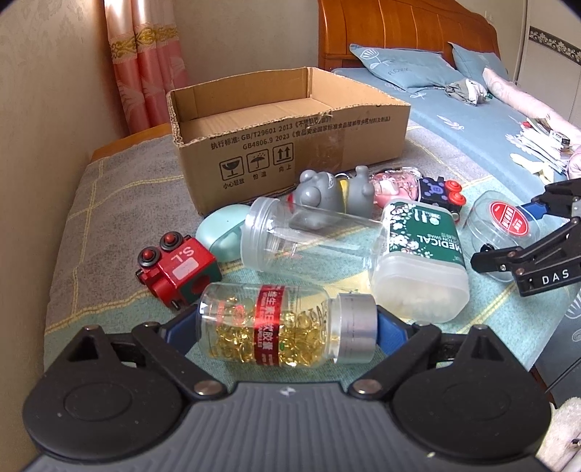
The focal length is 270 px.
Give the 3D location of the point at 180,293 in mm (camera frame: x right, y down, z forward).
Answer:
(-73, 33, 171)

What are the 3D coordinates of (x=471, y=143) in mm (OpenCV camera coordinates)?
(532, -292, 613)

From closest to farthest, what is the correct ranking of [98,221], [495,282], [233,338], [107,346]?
[107,346], [233,338], [495,282], [98,221]

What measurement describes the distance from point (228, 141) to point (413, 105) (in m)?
0.877

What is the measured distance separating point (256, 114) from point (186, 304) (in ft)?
1.059

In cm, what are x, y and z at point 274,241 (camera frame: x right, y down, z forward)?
(-0.9, -0.2, 17.5)

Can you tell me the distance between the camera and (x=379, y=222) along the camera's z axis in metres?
0.195

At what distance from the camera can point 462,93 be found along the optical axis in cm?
88.6

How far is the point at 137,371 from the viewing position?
0.060 meters

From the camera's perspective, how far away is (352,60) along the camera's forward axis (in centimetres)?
113.9

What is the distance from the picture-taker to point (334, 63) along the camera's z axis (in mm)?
1144

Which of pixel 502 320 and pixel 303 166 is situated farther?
pixel 303 166

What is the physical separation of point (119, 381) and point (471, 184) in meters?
0.382

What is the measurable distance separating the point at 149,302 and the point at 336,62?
1.408m

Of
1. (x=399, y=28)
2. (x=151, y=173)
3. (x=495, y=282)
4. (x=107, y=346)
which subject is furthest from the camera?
(x=399, y=28)

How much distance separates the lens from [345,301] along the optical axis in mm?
127

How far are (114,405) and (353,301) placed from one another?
0.110 meters

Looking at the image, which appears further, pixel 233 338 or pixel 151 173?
pixel 151 173

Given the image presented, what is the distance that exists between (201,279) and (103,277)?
0.106 m

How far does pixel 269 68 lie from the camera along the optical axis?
4.048 feet

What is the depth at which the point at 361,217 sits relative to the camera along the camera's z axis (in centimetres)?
22.1

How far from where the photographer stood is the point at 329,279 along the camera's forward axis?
0.198m

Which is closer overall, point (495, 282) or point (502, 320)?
point (502, 320)
